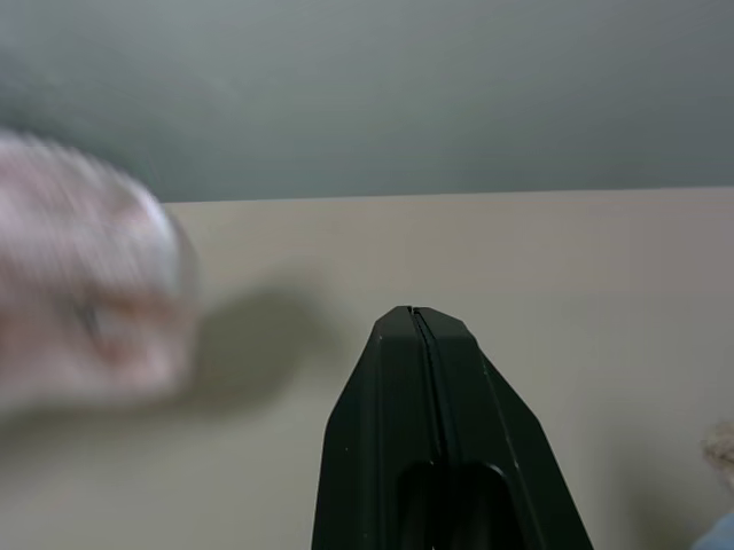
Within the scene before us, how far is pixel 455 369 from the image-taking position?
69 millimetres

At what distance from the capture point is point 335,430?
0.065 m

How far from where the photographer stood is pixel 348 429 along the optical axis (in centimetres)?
6.4

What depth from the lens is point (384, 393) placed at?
0.210 ft

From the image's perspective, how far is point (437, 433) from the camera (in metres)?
0.061

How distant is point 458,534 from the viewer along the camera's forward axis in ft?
0.209

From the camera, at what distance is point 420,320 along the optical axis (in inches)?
3.26

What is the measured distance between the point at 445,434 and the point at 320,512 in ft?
0.061

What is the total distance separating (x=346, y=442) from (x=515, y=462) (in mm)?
22

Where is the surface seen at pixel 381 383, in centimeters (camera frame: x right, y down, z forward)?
(0.3, 1.6, 6.6)

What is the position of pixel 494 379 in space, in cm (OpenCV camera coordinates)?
(2.1, 1.6, 6.9)

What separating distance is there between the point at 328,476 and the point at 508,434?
0.025 metres

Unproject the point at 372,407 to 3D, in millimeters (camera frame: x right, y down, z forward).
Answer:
(2, 19, 63)

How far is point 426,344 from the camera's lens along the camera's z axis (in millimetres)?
74

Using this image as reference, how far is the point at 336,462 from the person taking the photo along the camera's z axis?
2.38 inches
